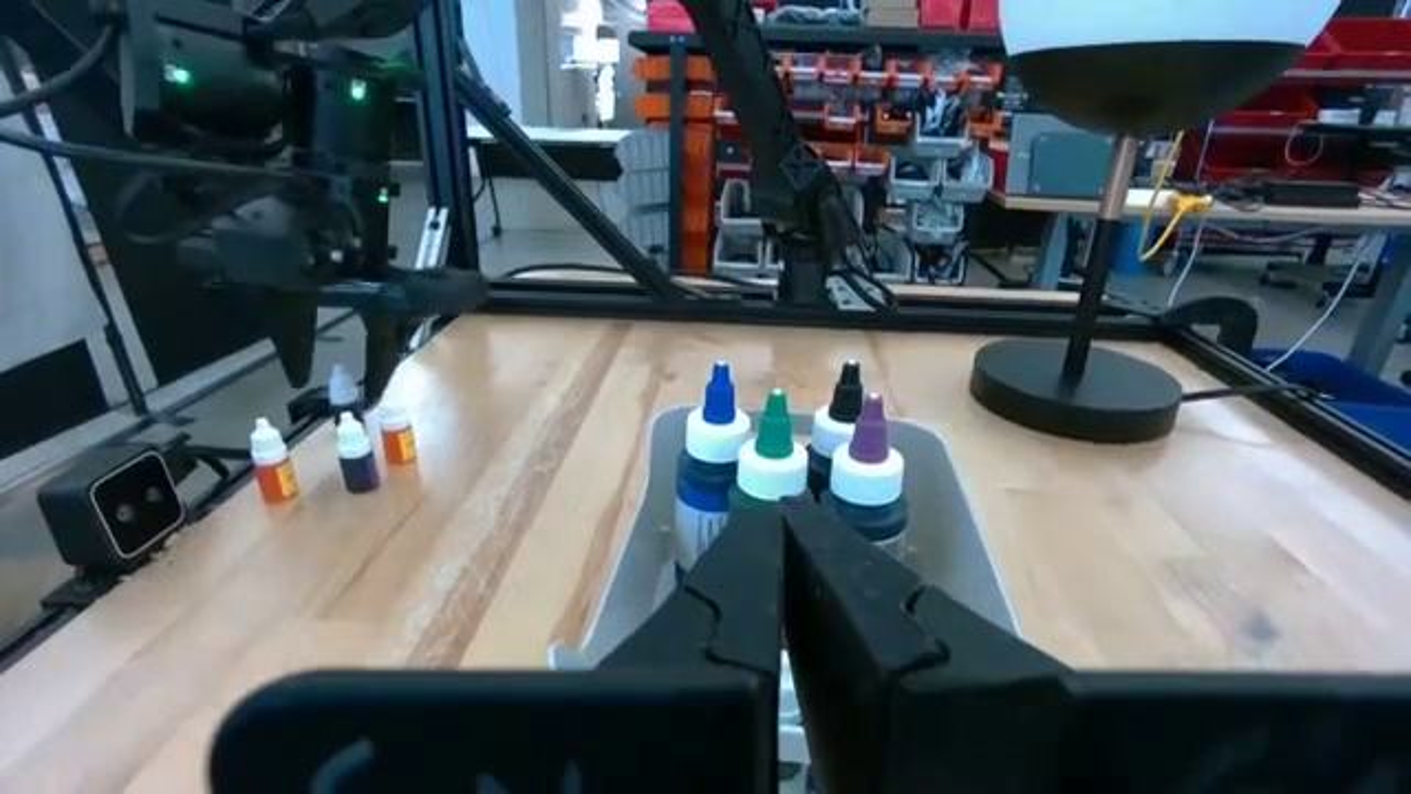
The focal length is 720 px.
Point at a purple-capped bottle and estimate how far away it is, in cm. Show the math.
Location: (865, 497)
Opposite edges: (831, 469), (903, 478)
Span in pixels = √((903 - 831)² + (478 - 469)²) = 73 px
Real span ≈ 2.8 cm
Distance from the camera = focal length · real span / span in pixels = 720 · 2.8 / 73 = 27.6 cm
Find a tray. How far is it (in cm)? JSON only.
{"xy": [949, 554], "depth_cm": 28.9}
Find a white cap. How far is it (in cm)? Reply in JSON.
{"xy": [356, 448], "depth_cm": 41.7}
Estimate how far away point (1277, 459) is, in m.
0.489
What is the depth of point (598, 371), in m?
0.610
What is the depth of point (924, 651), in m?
0.061
